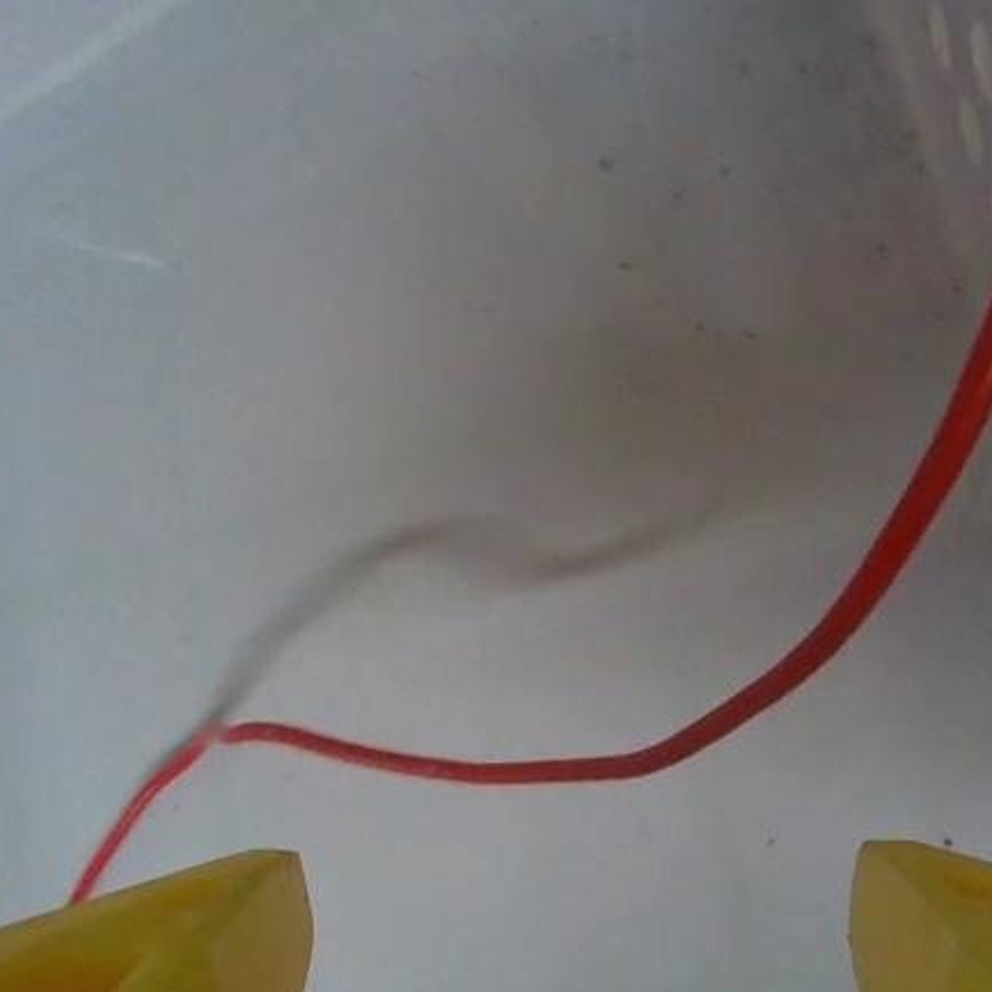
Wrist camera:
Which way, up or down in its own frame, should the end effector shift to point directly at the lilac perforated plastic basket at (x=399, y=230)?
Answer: up
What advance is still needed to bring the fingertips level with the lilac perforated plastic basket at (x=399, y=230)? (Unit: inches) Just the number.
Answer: 4.6
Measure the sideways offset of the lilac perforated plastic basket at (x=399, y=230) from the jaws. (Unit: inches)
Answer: left by 1.3
